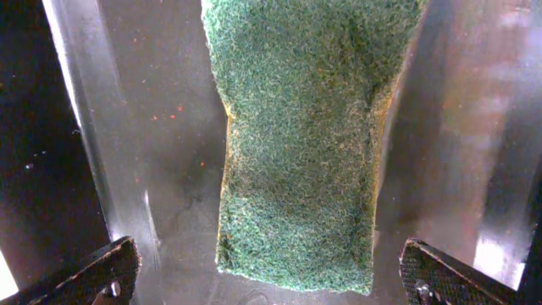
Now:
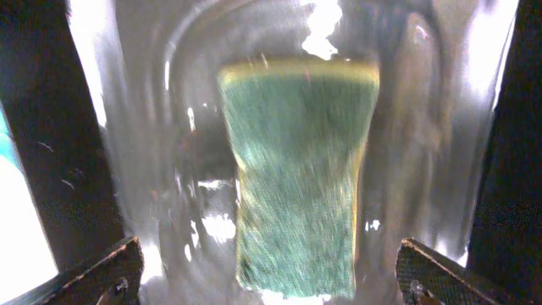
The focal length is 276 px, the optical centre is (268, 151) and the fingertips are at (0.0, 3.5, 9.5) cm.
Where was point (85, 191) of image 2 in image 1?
[51, 171]
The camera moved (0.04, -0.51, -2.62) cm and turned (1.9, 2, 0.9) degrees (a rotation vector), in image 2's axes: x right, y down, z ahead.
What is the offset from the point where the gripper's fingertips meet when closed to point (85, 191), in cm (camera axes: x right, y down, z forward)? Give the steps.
Same point in image 1: (51, 171)
Lens distortion: small
Without the rotation = (51, 171) rotated by (-1.9, -2, -0.9) degrees = (35, 185)
Disparity in x = 35 - 85 = -50 px
Pixels from centre = 35 - 268 = -233 px
Depth = (focal length · move right - pixels from centre · move ahead) / disparity = (276 · 0.04 - (-233) · (-2.62)) / (-50) = (11.04 - 610.46) / (-50) = -599.42 / (-50) = 12.0 cm
Right of the camera = (x - centre x) · depth / focal length = (85 - 268) · 12.0 / 276 = -8.0 cm
Down from the camera = (y - centre y) · depth / focal length = (191 - 151) · 12.0 / 276 = 1.7 cm
Offset = (right, down, depth) - fingertips = (-8.0, 1.7, 12.0) - (0.0, 3.5, 9.5) = (-8.0, -1.8, 2.5) cm
Between the fingers? no
